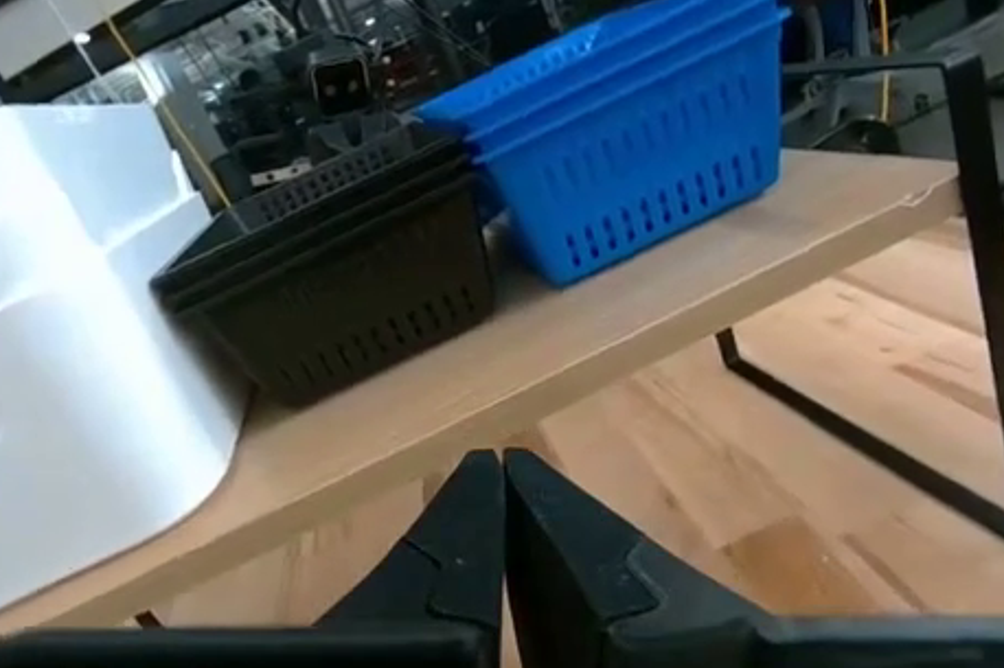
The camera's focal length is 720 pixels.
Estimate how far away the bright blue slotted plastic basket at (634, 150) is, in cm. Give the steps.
True size ≈ 10.3 cm
Opposite edges: (499, 191), (777, 60)
Size in the image = √((777 - 499)² + (191 - 60)²) = 307 px
Depth = focal length · true size / size in the image = 720 · 10.3 / 307 = 24.2 cm
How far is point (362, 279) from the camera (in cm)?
25.0
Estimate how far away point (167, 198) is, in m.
0.306
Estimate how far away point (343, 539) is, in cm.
45.4
